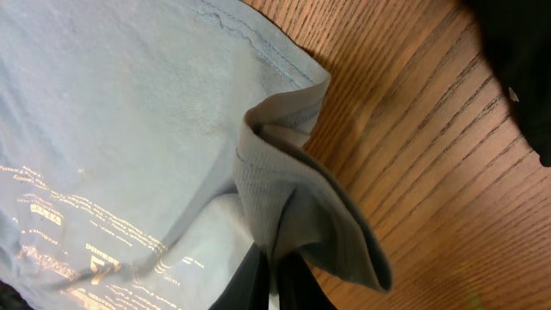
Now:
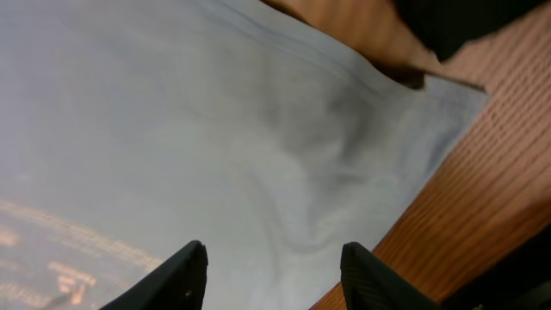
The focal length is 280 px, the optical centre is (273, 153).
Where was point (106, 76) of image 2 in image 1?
[211, 110]
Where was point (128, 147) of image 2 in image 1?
[211, 170]
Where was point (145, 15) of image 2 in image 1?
[266, 70]
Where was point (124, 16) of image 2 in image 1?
[245, 67]
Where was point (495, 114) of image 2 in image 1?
out of view
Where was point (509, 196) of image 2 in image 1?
out of view
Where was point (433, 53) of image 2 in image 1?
[533, 152]
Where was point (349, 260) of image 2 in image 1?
on the gripper
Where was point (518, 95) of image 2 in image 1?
out of view
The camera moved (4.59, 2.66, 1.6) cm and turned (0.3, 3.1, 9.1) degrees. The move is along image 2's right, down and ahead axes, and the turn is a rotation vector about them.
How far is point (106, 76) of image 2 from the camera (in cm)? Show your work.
Match in image 1: (211, 110)
Lens distortion: small
Without the rotation = (211, 110) rotated by (-0.3, -3.1, -9.1) degrees = (189, 123)
Parallax in x = 189 - 106 = 83 px
Pixels from centre = 189 - 273 = -84 px
Depth = (focal length × move right - pixels from centre × move ahead) / parallax = (280 × 4.59 - (-84) × 1.6) / 83 = (1285.2 - (-134.4)) / 83 = 1419.6 / 83 = 17.1 cm
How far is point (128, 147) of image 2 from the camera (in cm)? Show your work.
Match in image 1: (211, 170)
Lens distortion: small
Without the rotation = (211, 170) rotated by (-0.3, -3.1, -9.1) degrees = (199, 183)
Parallax in x = 199 - 128 = 71 px
Pixels from centre = 199 - 273 = -74 px
Depth = (focal length × move right - pixels from centre × move ahead) / parallax = (280 × 4.59 - (-74) × 1.6) / 71 = (1285.2 - (-118.4)) / 71 = 1403.6 / 71 = 19.8 cm
